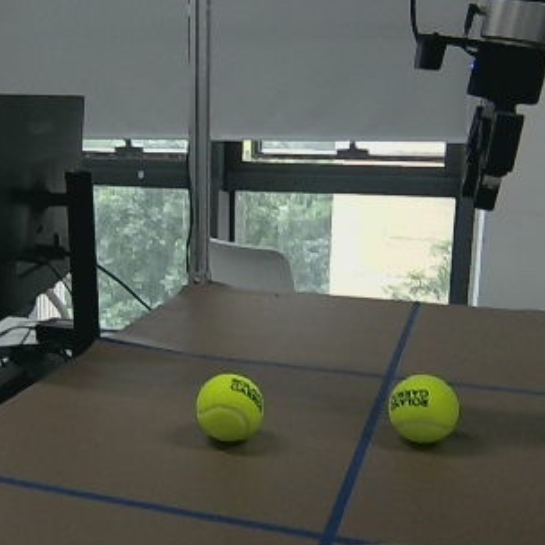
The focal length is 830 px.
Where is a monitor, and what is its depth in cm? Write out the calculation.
Location: (13, 144)
Opposite edges: (11, 313), (15, 95)
Apparent size = sqrt((15 - 11)**2 + (313 - 95)**2) = 218 px
Real size ~ 30.5 cm
Distance from the camera = focal length * real size / apparent size = 830 * 30.5 / 218 = 116.1 cm
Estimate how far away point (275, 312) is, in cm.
131.6
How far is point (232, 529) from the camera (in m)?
0.676
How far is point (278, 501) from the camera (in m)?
0.723
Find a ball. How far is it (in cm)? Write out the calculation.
Location: (423, 404)
Opposite edges: (388, 409), (458, 409)
Apparent size = 458 - 388 = 70 px
Real size ~ 6.8 cm
Distance from the camera = focal length * real size / apparent size = 830 * 6.8 / 70 = 80.6 cm
